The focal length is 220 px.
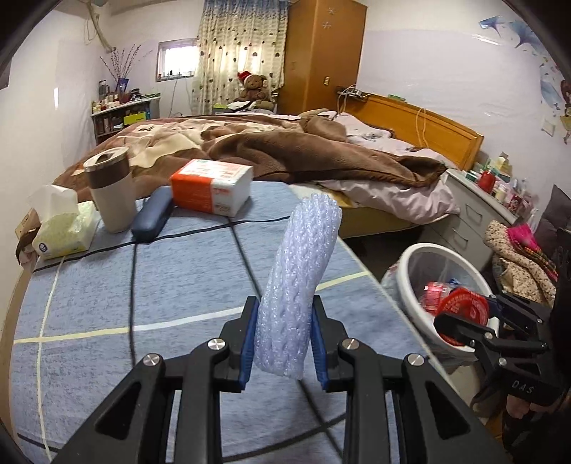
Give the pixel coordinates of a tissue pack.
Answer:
[64, 232]

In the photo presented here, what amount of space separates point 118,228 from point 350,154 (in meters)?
0.713

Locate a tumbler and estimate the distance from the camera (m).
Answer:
[110, 188], 0.258 m

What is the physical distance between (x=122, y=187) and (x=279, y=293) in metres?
0.332

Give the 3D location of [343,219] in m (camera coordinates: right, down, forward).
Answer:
(0.212, -0.092, 0.744)

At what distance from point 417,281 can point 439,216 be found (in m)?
0.567

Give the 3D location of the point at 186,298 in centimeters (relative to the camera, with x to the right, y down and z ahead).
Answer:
(-11.3, 6.2, 23.6)

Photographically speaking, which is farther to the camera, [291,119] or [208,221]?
[291,119]

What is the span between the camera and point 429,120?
1023 mm

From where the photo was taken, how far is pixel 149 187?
510mm

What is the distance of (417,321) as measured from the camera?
244 mm

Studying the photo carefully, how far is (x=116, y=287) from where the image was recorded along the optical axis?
0.744ft

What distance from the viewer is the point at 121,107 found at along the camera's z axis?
1437 mm

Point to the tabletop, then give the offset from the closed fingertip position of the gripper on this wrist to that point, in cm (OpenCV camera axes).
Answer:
(160, 285), offset (-15.3, 1.5, 11.3)

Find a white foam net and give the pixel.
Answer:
(299, 285)

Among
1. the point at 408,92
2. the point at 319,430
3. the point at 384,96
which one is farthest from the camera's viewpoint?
the point at 384,96

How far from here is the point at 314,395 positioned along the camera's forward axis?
0.563ft

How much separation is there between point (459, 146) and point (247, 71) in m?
2.270

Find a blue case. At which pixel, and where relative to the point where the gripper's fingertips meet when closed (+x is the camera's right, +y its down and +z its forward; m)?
[152,220], offset (-0.210, -0.077, 0.179)

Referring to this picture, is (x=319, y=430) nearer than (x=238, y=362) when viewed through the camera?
No

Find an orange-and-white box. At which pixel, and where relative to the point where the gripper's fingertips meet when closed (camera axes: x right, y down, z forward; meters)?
[211, 187], offset (-0.115, -0.129, 0.203)

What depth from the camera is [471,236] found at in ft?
2.231

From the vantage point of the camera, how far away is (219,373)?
6.6 cm
